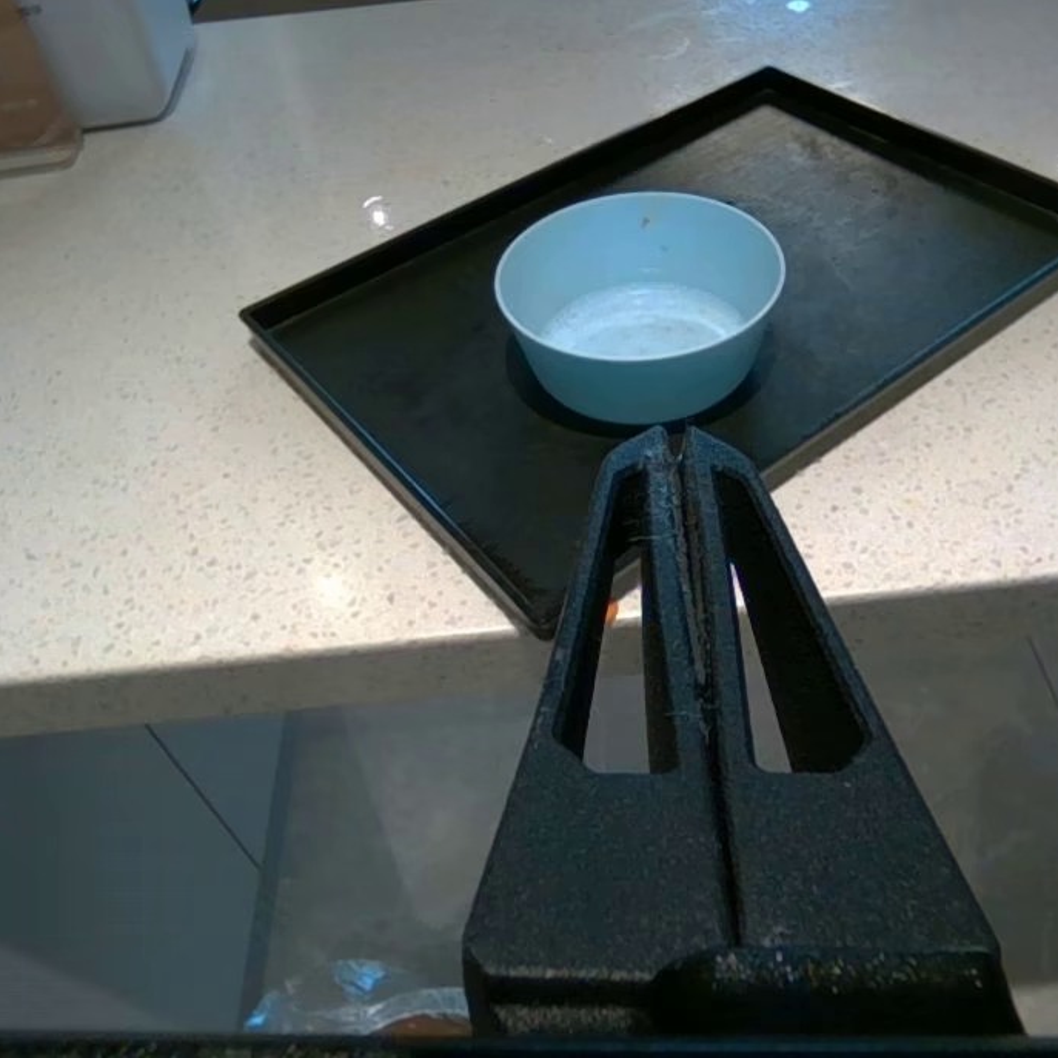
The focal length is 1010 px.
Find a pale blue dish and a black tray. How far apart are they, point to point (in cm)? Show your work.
Pale blue dish: at (639, 277), depth ≈ 46.5 cm
Black tray: at (934, 239), depth ≈ 48.2 cm
Offset in the image plane ≈ 14.4 cm
Depth offset = 48.2 − 46.5 = 1.7 cm
Total distance = √(offset in the image plane² + depth offset²) = √(14.4² + 1.7²) = 14.5 cm
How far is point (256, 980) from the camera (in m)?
1.042
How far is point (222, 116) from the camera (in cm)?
61.7
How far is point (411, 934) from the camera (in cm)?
106.6
